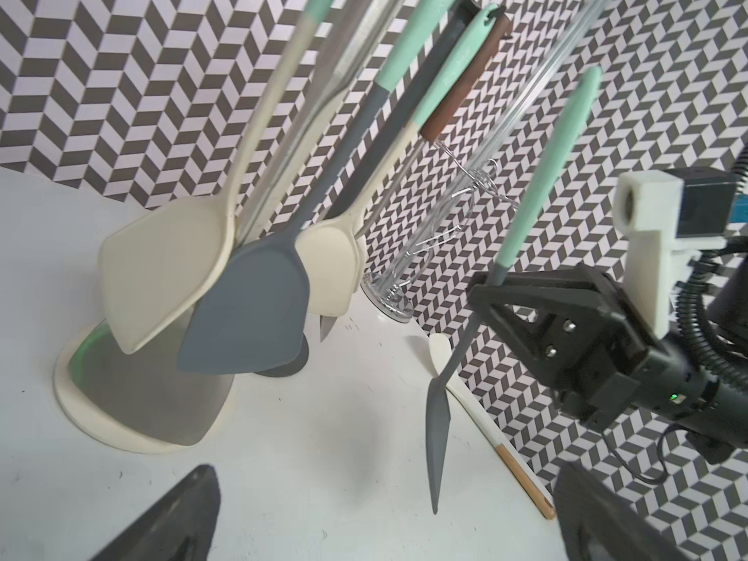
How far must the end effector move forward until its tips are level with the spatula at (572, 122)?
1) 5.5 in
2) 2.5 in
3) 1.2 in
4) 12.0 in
1) 5.5 in
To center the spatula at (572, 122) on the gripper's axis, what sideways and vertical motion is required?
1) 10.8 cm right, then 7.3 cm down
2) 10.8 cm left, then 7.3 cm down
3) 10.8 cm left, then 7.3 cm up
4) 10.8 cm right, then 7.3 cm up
4) 10.8 cm right, then 7.3 cm up
